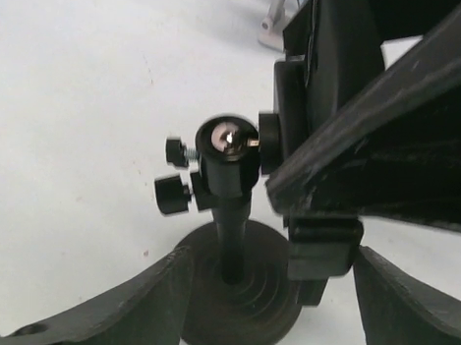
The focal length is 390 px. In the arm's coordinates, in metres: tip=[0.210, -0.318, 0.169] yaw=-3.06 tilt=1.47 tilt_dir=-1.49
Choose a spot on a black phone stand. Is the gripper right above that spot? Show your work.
Black phone stand: pixel (230, 300)
Going straight down, the gripper lands at: (272, 246)
Error right in the picture ≈ -0.027 m
Error up in the picture ≈ 0.030 m, ignoring height (the point only appears below the landing spot because of the viewpoint)
Picture right, in the arm's axes = (cos(yaw), sin(yaw)) = (cos(-3.06), sin(-3.06)) = (-0.997, -0.082)
Picture up, in the arm's axes = (-sin(yaw), cos(yaw)) = (0.082, -0.997)
Move = error right × picture right + error up × picture up = -0.027 × (-0.997, -0.082) + 0.030 × (0.082, -0.997) = (0.029, -0.028) m
Target = tip + move = (0.210, -0.318) + (0.029, -0.028) = (0.239, -0.346) m
Length of the move = √(0.029² + (-0.028)²) = 0.040 m
Lined up (within 0.02 m)? 0.040 ≥ 0.02, so no
